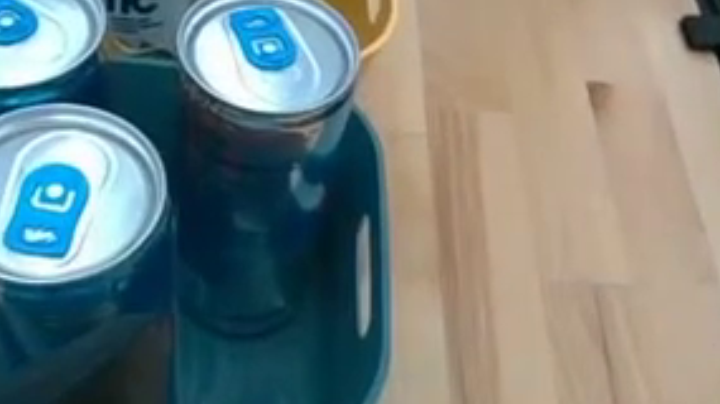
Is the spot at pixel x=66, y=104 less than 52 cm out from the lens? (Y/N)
Y
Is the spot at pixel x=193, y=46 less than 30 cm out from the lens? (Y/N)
Y
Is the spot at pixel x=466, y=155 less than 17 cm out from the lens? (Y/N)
N
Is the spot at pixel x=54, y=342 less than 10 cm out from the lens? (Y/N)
N
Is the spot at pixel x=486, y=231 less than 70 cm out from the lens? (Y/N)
Y
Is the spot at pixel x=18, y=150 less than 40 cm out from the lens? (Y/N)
Y
